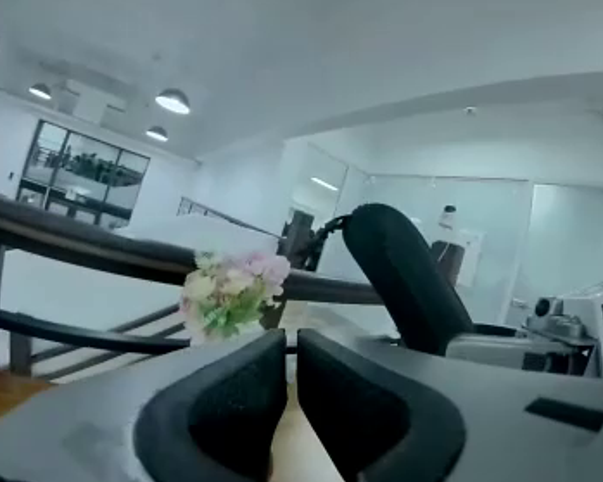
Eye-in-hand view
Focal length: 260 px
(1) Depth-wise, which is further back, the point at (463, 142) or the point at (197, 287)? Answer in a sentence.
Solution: It would be the point at (463, 142).
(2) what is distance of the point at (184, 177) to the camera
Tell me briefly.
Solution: 5.7 m, roughly.
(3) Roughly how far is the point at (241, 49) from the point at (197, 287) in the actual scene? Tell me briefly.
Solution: 3.8 m or so.
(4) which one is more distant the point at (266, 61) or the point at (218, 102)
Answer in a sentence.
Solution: That's the point at (218, 102).
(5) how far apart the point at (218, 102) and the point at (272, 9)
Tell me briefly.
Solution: ~2.4 m
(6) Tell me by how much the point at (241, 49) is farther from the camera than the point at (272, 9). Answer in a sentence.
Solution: That's about 0.7 m.
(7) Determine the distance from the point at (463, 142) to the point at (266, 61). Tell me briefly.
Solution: Looks like 2.9 m.
